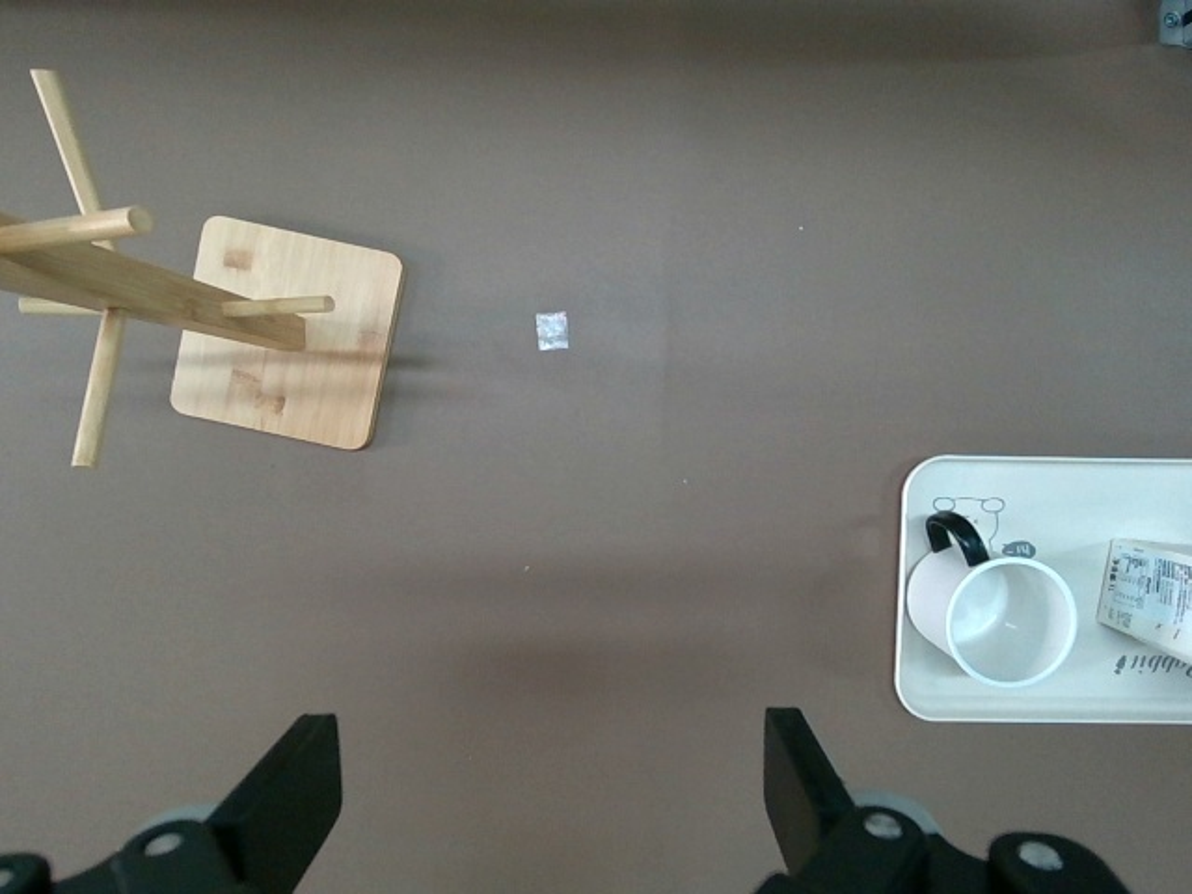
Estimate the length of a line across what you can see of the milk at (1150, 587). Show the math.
Actual span ≈ 7.6 cm
Edges: (1143, 642), (1157, 544)
Span in the image = √((1157 - 1143)² + (642 - 544)²) = 99 px
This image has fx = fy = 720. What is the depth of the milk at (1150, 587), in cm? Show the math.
Depth = focal length · actual span / span in the image = 720 · 7.6 / 99 = 55.3 cm
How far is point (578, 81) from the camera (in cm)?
57.2
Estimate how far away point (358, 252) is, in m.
0.568
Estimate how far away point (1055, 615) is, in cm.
52.1
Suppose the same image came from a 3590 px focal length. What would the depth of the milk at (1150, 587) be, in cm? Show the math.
Depth = focal length · actual span / span in the image = 3590 · 7.6 / 99 = 275.6 cm
